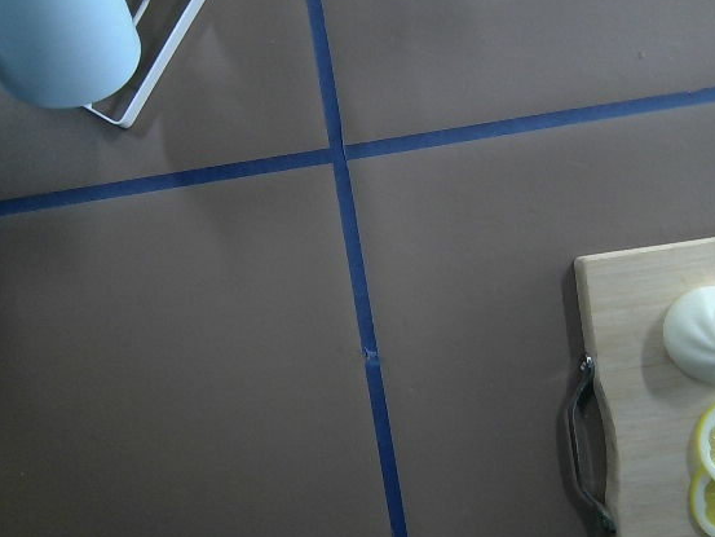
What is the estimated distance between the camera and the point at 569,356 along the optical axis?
388mm

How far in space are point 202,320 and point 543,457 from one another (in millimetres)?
237

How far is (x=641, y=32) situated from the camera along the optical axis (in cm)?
38.3

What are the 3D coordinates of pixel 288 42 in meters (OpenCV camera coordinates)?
(-0.044, -0.146, 0.385)

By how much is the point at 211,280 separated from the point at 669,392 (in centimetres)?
29.7

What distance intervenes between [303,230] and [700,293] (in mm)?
244

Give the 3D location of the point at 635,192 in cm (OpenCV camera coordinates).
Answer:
(18.0, -4.9, 38.5)

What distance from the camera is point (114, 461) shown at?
0.391 meters

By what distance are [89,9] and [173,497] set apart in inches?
11.42

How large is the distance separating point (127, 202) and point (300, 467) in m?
0.203

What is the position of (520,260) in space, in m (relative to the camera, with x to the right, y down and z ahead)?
(0.105, -0.005, 0.387)

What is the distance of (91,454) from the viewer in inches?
15.41

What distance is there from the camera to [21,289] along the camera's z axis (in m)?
0.390

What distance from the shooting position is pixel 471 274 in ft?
1.271

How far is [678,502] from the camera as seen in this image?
37.3 cm

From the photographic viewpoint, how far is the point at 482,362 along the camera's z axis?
38.9cm

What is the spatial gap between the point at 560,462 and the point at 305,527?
0.557ft

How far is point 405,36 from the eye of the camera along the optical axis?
0.385m
